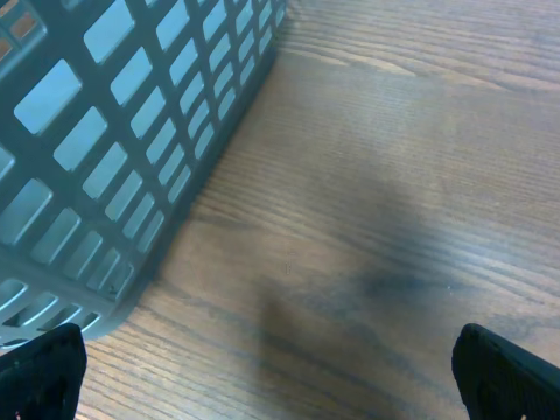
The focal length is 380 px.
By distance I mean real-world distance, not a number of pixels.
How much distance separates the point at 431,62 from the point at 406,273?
20.2 cm

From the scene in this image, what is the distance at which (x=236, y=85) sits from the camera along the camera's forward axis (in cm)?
27.2

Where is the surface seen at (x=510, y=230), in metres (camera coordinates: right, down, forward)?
(0.155, 0.014, 0.260)

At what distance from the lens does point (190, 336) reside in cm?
24.4

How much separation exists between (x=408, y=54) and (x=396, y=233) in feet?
0.601

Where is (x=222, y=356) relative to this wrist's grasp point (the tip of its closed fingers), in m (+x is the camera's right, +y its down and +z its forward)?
(-0.032, 0.058, 0.141)

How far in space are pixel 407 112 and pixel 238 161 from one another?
5.72 inches

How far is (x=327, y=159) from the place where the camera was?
11.85 inches

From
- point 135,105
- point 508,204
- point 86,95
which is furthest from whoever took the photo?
point 508,204

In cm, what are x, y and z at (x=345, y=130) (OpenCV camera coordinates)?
(5.4, -6.5, 31.3)

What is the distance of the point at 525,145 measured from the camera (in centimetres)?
29.1

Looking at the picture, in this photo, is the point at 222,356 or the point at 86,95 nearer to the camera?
the point at 86,95

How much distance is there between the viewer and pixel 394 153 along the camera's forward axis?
0.298 meters

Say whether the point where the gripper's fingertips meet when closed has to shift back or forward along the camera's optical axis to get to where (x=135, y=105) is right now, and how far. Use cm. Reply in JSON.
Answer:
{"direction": "forward", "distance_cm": 7.3}

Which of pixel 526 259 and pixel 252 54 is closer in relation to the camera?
pixel 526 259

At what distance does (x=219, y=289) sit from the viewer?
10.11 inches

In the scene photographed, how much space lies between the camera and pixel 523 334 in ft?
0.748

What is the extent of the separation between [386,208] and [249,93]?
0.146 m

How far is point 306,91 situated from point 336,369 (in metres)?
0.229

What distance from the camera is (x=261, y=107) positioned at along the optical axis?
33.3 centimetres

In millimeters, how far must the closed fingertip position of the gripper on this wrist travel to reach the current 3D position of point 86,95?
111

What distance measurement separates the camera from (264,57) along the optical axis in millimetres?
313

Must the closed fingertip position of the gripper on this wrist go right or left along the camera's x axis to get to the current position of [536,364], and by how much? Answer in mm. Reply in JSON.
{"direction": "right", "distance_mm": 52}

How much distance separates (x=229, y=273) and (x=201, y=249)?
0.029 m

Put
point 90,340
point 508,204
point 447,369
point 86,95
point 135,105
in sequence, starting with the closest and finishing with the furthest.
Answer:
point 86,95 < point 135,105 < point 447,369 < point 90,340 < point 508,204

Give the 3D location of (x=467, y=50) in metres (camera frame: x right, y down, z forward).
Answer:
(0.168, -0.143, 0.344)

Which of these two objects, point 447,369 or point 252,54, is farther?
point 252,54
